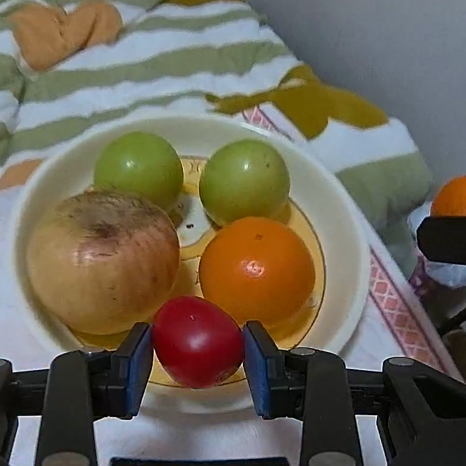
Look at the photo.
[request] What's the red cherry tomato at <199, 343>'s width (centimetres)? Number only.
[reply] 2.7
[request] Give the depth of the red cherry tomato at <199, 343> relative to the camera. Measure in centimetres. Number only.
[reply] 13.7
